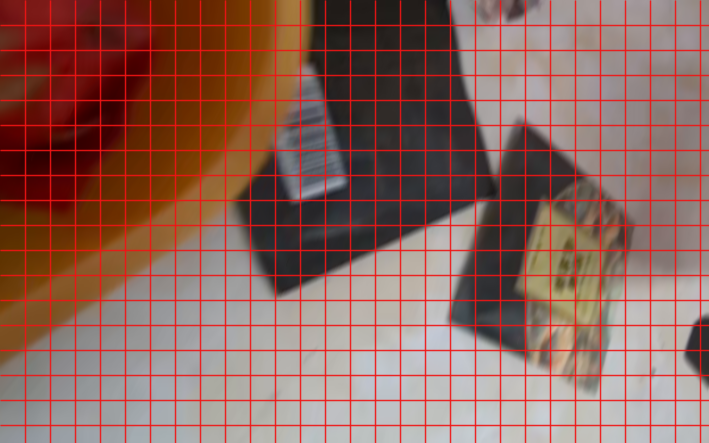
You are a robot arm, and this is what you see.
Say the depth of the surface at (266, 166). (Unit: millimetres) 177
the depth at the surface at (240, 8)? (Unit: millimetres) 116
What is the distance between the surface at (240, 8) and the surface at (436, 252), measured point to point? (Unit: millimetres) 111
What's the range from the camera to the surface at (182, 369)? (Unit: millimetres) 169
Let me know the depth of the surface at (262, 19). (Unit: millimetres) 113
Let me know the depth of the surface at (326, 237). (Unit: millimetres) 184
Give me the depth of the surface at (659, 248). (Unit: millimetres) 265
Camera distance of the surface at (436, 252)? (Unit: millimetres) 203
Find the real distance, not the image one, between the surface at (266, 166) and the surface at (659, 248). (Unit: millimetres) 200
